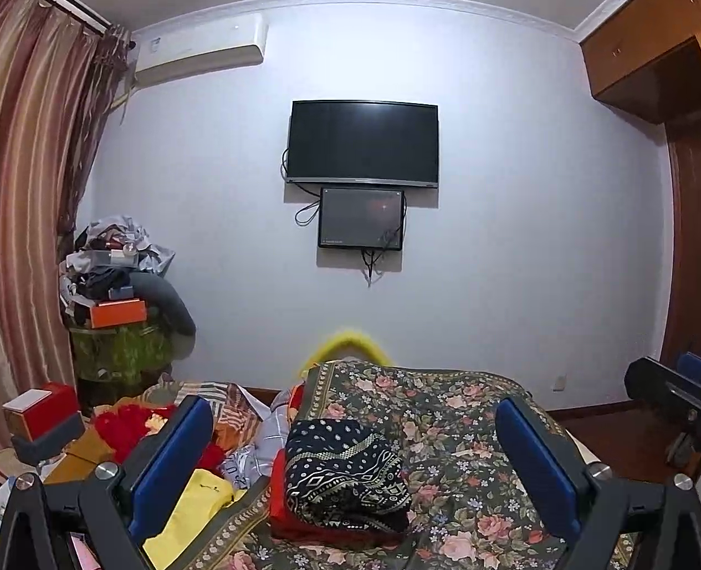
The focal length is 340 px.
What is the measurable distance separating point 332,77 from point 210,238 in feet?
3.520

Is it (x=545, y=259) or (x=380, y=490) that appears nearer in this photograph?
(x=380, y=490)

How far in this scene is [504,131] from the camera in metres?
1.573

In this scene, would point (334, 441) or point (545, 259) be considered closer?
point (334, 441)

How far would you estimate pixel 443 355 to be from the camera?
170.5 cm

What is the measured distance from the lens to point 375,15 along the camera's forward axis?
4.994 feet

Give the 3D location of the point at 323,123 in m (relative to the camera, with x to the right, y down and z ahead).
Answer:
(-0.132, -0.797, 1.545)

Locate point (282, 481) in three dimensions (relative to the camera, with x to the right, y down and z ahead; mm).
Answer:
(-120, 338, 513)

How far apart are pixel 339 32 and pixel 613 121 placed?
5.853ft

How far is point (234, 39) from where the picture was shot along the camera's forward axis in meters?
1.426

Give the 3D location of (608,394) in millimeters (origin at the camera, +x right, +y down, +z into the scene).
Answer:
(1721, 704, 1698)

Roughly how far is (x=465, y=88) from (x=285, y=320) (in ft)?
5.173

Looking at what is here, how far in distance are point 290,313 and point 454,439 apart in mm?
1155

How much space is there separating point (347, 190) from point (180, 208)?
924 mm

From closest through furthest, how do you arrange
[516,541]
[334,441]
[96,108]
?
[516,541] → [334,441] → [96,108]

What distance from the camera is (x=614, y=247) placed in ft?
5.266

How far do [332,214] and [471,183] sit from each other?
725 mm

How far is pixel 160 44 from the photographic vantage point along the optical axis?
1.428 metres

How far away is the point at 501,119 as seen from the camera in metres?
1.566

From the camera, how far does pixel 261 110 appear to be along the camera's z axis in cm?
160.7

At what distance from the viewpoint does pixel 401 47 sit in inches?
60.71

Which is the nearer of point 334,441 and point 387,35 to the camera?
point 334,441

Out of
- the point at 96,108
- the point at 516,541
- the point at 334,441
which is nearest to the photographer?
the point at 516,541
